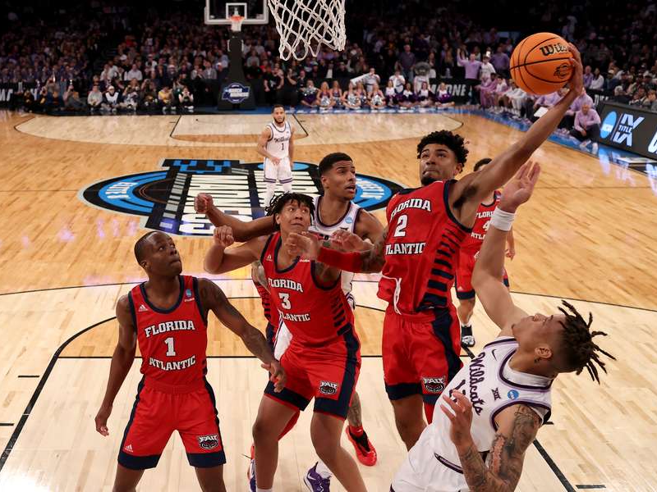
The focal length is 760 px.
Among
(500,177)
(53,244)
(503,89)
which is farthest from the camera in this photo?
(503,89)

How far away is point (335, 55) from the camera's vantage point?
85.8 ft

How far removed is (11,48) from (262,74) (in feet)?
30.7

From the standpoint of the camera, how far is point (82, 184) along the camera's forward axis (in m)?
12.8

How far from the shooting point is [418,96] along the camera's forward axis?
83.1ft

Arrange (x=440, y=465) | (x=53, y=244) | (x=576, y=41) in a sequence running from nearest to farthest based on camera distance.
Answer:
(x=440, y=465) → (x=53, y=244) → (x=576, y=41)

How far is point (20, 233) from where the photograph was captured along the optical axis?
32.3ft

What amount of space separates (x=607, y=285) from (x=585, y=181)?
575 cm

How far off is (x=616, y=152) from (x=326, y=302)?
14091mm

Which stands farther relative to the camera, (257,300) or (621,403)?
(257,300)

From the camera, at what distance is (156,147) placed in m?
16.6

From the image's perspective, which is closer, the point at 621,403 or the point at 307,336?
the point at 307,336

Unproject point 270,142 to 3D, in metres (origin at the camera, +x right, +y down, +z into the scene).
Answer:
(-0.82, -1.48, 10.80)

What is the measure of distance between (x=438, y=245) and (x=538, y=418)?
1480 millimetres

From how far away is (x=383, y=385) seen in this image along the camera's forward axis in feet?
18.9

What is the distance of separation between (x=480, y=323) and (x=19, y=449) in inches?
161

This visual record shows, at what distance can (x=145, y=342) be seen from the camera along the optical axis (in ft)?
12.3

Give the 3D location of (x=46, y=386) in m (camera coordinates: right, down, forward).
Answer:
(-2.12, 1.06, 5.68)

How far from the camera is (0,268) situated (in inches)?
331

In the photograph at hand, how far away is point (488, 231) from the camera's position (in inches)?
136

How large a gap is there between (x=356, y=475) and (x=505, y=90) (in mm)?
21009

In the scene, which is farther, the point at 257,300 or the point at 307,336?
the point at 257,300

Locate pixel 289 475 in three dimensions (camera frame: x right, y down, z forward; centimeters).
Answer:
(-24, 140, 463)
